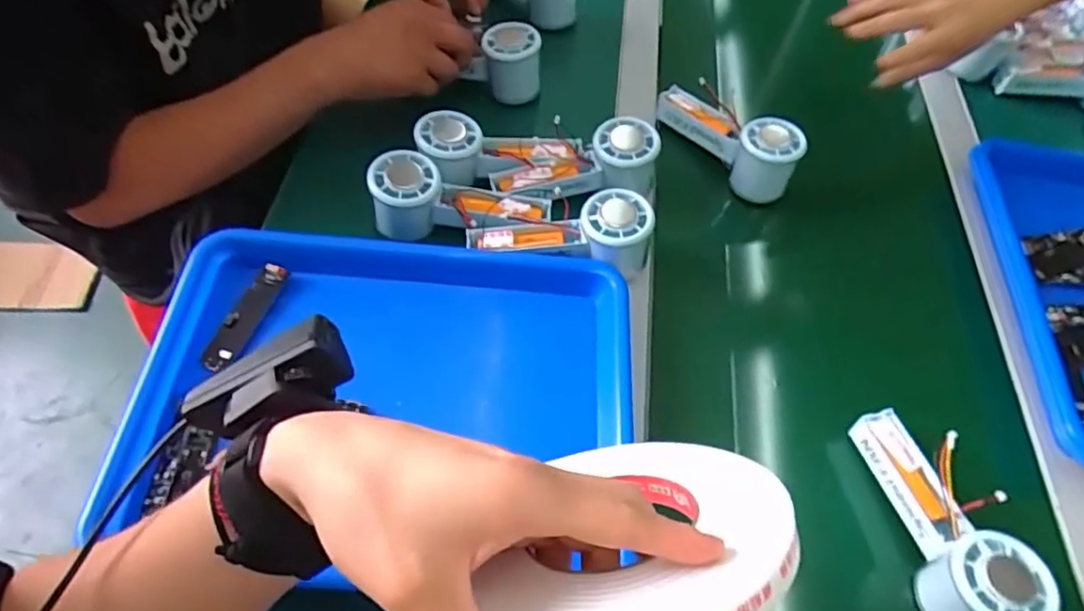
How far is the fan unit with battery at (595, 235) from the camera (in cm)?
51.0
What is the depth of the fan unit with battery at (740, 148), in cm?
60.9
